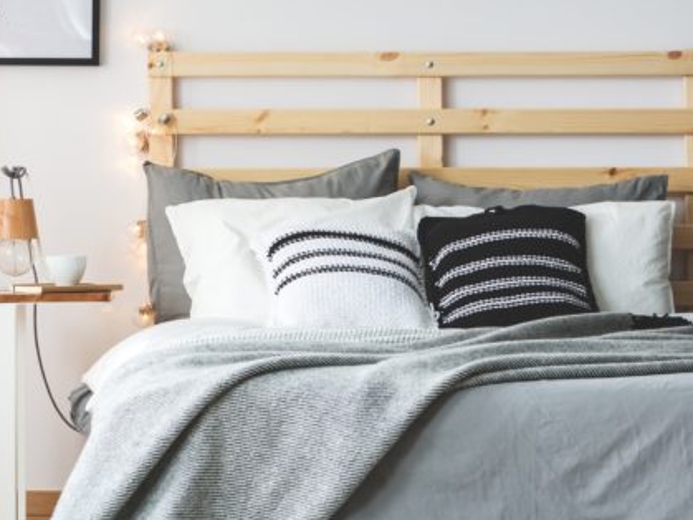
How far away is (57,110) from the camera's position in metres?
4.14

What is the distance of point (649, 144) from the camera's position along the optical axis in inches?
169

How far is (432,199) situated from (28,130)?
1.13m

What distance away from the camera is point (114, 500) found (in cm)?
278

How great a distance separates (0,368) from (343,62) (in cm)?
129

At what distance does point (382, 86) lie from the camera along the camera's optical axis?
4.22 metres

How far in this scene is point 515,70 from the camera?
4210mm

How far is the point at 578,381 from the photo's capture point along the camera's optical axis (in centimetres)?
296

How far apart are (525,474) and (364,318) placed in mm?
755

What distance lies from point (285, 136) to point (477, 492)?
5.26ft

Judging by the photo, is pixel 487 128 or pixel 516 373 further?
pixel 487 128

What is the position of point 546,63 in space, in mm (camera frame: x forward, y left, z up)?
(4221, -548, 541)

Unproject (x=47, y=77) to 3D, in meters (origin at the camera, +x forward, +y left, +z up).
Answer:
(4.13, 0.83, 0.51)

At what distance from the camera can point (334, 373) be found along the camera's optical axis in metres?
2.89

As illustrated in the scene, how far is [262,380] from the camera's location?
2862 millimetres

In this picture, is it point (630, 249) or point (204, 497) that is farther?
point (630, 249)

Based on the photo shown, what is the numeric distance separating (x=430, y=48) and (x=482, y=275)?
2.85 feet

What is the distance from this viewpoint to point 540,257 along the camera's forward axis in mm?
3691

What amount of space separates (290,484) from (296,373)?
0.21m

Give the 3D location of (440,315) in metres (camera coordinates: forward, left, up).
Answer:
(3.65, -0.22, -0.13)

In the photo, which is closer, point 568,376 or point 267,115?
point 568,376
